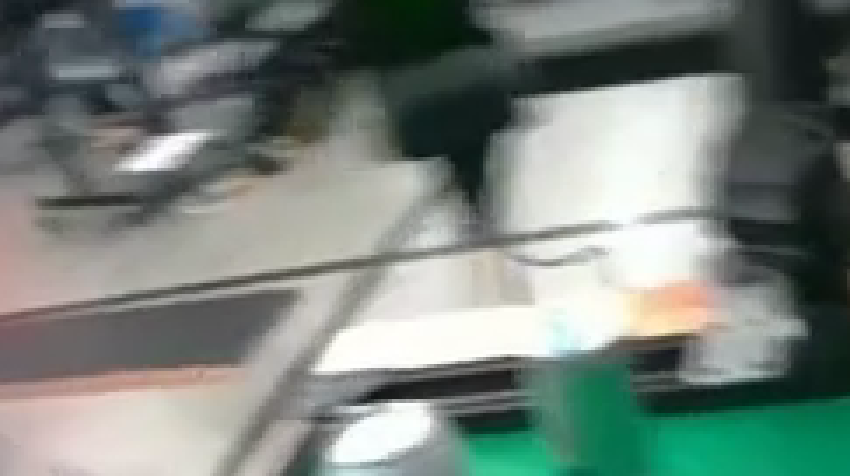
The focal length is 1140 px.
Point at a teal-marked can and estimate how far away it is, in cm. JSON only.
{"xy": [592, 425], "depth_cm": 58.1}
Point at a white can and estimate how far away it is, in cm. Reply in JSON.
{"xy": [397, 453], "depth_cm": 55.8}
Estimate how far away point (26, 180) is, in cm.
512.4
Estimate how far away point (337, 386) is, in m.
0.874
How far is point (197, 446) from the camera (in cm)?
265.8
